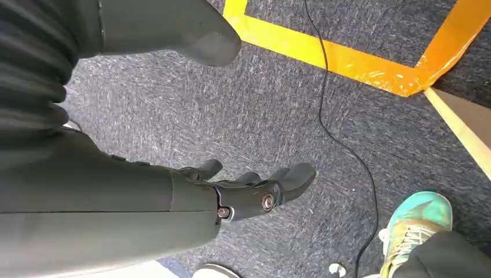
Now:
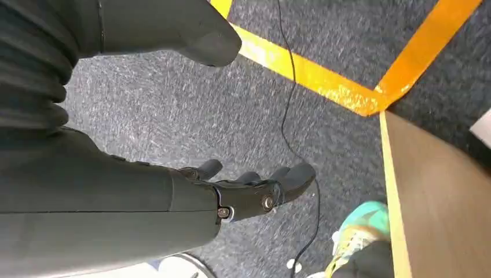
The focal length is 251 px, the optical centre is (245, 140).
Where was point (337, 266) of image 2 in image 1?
[395, 265]
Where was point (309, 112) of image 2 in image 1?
[342, 100]
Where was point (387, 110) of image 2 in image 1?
[432, 87]
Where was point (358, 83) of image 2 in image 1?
[395, 62]
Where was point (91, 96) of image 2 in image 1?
[112, 110]
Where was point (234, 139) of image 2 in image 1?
[261, 139]
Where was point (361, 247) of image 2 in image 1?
[420, 242]
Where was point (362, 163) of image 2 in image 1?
[407, 150]
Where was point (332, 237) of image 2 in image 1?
[378, 236]
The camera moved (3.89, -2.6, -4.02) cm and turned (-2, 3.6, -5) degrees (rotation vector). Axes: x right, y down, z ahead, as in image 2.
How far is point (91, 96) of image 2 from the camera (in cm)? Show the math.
In image 1: (112, 110)
Lens distortion: small
With the camera's turn undone = (112, 110) rotated by (2, -3.6, 5) degrees = (94, 87)
Disparity in y = 87 - 96 = -9 px, too small to triangulate
Depth ≈ 101.3 cm
